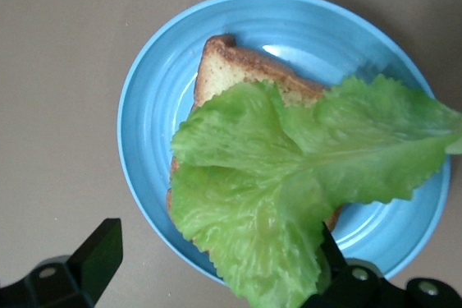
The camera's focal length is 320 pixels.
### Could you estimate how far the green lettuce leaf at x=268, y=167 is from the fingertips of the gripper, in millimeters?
Straight-line range from the fingertips to the green lettuce leaf at x=268, y=167: 53 millimeters.

